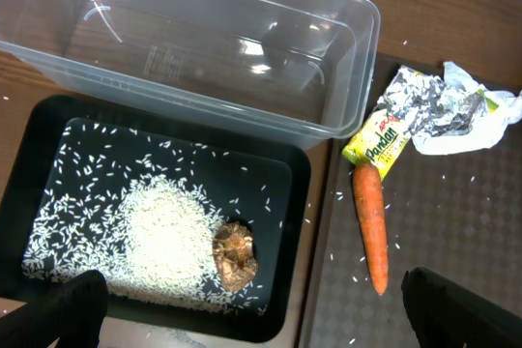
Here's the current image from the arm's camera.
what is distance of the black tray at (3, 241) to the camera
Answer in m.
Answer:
0.281 metres
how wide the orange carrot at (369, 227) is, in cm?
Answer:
2.4 centimetres
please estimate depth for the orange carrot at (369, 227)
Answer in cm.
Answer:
32.0 centimetres
